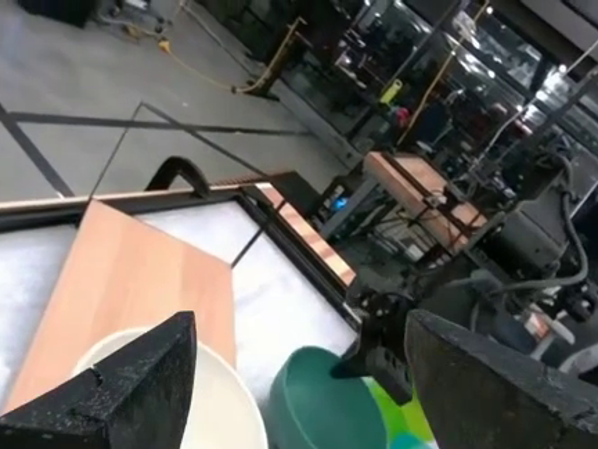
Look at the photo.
tcp to the teal bowl seen at (327, 430) along the approach axis, how far
(Unit: inches) Reply in plain English. About 12 inches along the axis.
For a straight-on approach to the teal bowl seen at (327, 430), what lateral and vertical repositioning does the gripper need first (inches)? Reply in plain English. Shift it 2 inches right and 12 inches down.
